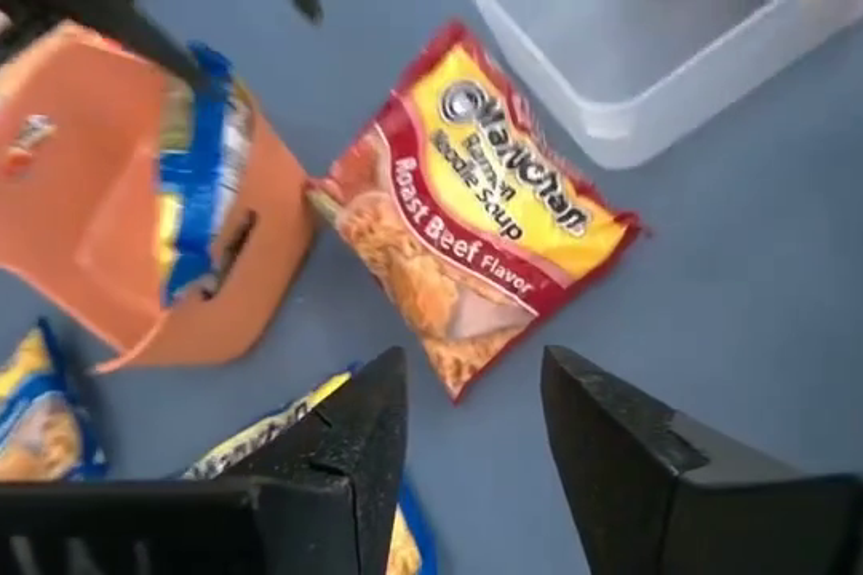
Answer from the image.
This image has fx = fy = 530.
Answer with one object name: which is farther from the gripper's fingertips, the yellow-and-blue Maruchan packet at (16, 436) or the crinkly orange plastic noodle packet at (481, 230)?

yellow-and-blue Maruchan packet

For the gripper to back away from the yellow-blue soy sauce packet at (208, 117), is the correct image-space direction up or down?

down

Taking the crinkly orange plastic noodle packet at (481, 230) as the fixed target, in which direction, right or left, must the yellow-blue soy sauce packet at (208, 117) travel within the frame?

right

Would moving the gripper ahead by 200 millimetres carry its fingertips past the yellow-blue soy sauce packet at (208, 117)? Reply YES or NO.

YES

